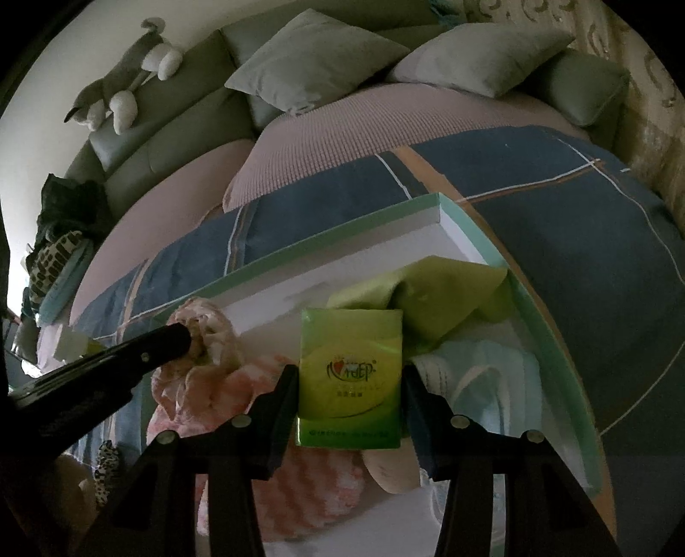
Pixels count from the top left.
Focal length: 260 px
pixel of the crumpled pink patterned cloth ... <206, 326>
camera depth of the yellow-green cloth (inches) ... 4.8
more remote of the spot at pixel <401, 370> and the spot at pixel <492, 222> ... spot at pixel <492, 222>
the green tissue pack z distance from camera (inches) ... 4.2
